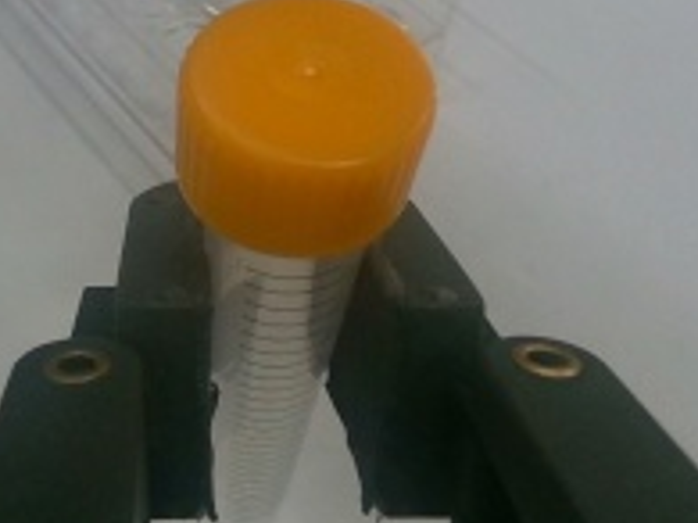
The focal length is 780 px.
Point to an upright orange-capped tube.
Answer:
(295, 238)

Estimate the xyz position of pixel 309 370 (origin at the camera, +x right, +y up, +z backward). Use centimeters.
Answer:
(-0.5, -1.3, -9.4)

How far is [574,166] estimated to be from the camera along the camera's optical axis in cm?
26.1

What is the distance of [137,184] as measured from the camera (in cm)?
23.2

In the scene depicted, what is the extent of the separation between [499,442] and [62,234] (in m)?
0.177

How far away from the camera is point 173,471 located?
0.254ft

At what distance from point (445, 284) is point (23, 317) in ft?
0.511

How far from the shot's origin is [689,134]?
27.5cm

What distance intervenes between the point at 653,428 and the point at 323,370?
0.039 meters

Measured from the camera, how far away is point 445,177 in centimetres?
25.1

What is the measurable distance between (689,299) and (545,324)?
0.142ft

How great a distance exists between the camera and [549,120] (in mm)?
270

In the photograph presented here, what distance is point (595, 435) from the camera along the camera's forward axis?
69 mm

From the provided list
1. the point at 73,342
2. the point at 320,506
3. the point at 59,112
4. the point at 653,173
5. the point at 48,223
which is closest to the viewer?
the point at 73,342

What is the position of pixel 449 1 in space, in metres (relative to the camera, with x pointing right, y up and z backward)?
(0.036, 0.096, -0.296)

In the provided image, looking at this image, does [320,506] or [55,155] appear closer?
[320,506]

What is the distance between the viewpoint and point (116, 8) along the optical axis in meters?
0.235

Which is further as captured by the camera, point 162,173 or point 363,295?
point 162,173
